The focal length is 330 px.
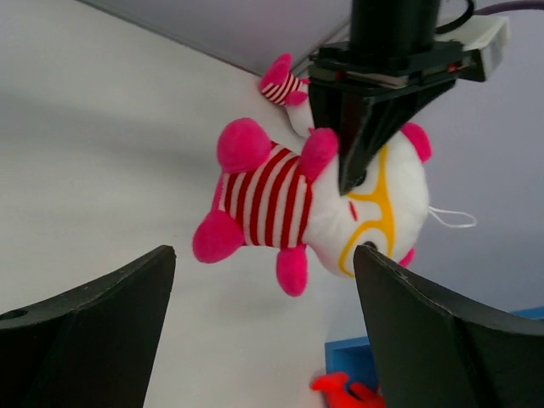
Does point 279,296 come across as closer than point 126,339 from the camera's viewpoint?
No

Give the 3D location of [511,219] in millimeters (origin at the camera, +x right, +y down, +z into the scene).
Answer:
(404, 22, 556)

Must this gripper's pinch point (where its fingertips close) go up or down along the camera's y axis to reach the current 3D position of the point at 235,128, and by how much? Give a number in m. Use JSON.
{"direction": "up", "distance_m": 0.077}

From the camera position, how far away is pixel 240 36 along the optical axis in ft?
2.310

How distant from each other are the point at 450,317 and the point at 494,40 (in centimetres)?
26.0

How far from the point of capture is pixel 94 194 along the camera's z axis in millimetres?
372

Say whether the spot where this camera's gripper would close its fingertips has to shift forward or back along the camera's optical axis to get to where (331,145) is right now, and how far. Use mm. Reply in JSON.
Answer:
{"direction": "forward", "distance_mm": 85}

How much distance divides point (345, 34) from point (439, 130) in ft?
1.005

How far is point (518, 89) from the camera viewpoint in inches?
21.60

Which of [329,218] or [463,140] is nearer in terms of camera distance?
[329,218]

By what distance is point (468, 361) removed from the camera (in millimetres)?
65

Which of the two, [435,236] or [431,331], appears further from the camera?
[435,236]

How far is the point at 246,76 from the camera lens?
27.19 inches

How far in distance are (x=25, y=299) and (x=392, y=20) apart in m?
0.363

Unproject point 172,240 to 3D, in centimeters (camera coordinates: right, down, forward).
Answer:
(-12.6, 4.2, 41.9)

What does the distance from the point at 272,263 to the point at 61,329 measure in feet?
1.539

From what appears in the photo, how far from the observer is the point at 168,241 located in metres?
0.414

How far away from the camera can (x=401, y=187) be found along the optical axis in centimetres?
25.7

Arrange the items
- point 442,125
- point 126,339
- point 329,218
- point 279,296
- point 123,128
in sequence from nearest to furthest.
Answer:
point 126,339 → point 329,218 → point 123,128 → point 279,296 → point 442,125

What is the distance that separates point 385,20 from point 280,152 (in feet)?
0.364

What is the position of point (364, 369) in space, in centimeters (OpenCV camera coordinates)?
(15.7, 27.7, 56.3)

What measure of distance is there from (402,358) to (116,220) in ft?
1.166

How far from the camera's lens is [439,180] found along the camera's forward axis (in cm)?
63.3

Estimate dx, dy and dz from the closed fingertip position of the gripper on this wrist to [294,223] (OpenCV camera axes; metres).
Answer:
(0.021, -0.007, 0.109)

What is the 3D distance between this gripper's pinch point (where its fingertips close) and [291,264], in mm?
130

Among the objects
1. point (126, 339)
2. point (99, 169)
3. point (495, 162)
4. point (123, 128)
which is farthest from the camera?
point (495, 162)

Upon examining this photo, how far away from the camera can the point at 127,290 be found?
9.7 cm
